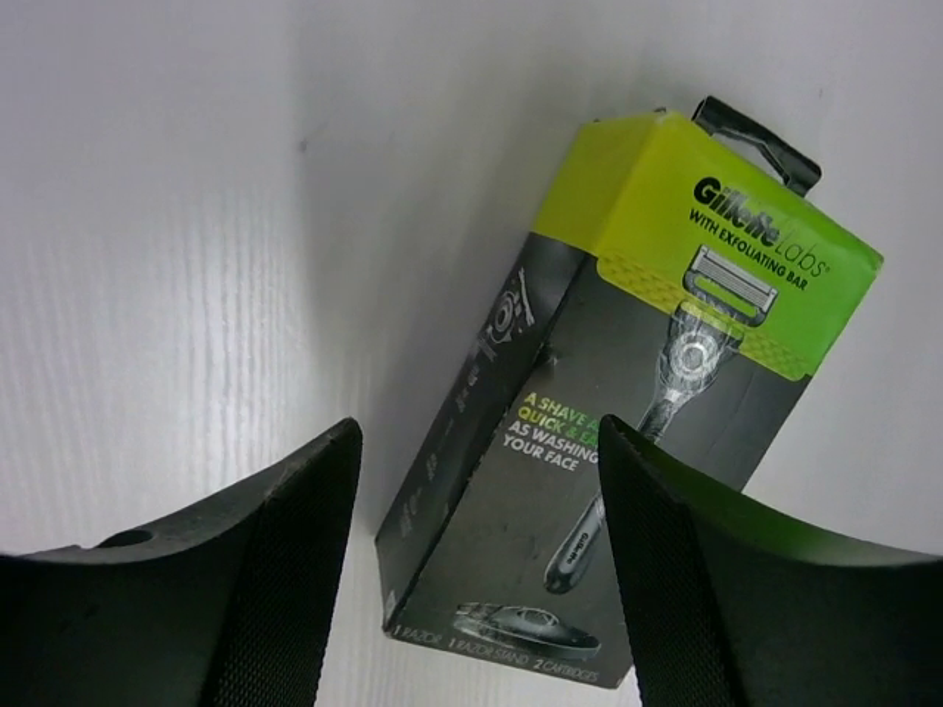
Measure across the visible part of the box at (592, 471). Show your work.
True span ≈ 20.0 cm
Edge pixels: (498, 661), (764, 129)
Apparent span = sqrt((764 - 498)^2 + (661 - 129)^2) = 595 px
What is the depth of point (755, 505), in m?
0.087
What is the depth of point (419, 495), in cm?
20.7
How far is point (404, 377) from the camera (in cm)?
21.9
